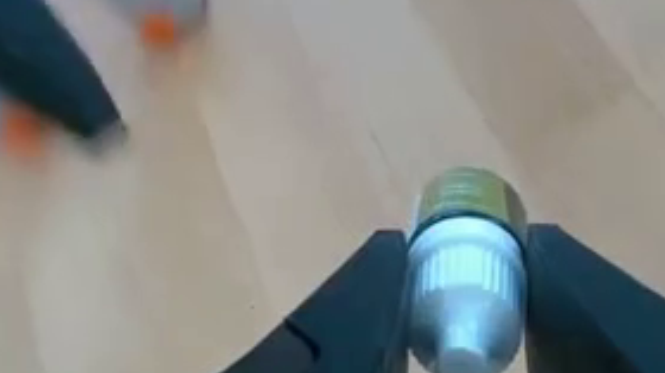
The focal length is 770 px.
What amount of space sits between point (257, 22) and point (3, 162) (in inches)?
5.08

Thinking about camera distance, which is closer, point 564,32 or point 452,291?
point 452,291

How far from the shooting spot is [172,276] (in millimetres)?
288

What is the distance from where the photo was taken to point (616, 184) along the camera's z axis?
9.20 inches

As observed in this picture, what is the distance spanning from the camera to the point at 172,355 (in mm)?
277

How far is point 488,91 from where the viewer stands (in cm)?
26.1

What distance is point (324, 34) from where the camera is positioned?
296 millimetres

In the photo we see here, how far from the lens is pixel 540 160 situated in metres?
0.246

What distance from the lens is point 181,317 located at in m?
0.281

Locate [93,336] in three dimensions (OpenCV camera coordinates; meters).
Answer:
(-0.088, 0.055, 0.293)

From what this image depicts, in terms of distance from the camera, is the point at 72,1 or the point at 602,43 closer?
the point at 602,43

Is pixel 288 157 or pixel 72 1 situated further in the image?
pixel 72 1

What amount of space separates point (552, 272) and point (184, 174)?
226 millimetres

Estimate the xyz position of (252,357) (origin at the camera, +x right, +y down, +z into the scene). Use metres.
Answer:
(-0.007, 0.015, 0.070)

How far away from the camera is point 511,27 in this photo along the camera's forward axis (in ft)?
0.868

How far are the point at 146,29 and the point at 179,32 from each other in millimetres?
13

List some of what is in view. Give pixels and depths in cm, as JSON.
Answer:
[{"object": "small bottle", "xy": [461, 291], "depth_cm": 9.4}]

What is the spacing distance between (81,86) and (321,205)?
0.141 meters
